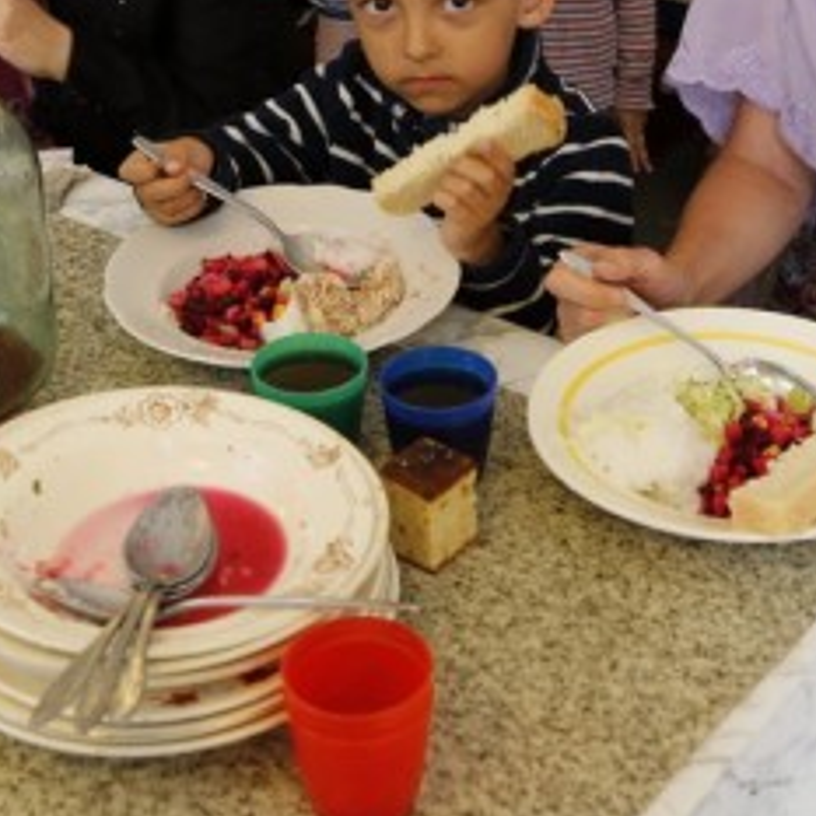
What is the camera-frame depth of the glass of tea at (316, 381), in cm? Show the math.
Edge pixels: (253, 356), (365, 410)
Real size across the line of sight ≈ 8.9 cm
Size in pixels = sqrt((365 - 253)^2 + (410 - 356)^2) = 124 px
Focal length ≈ 1750 px
Distance = focal length * real size / size in pixels = 1750 * 8.9 / 124 = 125.6 cm
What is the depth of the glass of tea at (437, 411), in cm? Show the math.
Edge pixels: (377, 390), (499, 390)
Real size across the line of sight ≈ 8.7 cm
Size in pixels = 499 - 377 = 122 px
Distance = focal length * real size / size in pixels = 1750 * 8.7 / 122 = 124.8 cm
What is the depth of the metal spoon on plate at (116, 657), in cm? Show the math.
Edge pixels: (201, 491), (77, 731)
Real size across the line of sight ≈ 15.5 cm
Size in pixels = sqrt((201 - 77)^2 + (731 - 491)^2) = 270 px
Distance = focal length * real size / size in pixels = 1750 * 15.5 / 270 = 100.5 cm
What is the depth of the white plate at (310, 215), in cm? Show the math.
Edge pixels: (102, 300), (446, 250)
Real size across the line of sight ≈ 30.1 cm
Size in pixels = sqrt((446 - 102)^2 + (300 - 250)^2) = 348 px
Distance = focal length * real size / size in pixels = 1750 * 30.1 / 348 = 151.4 cm
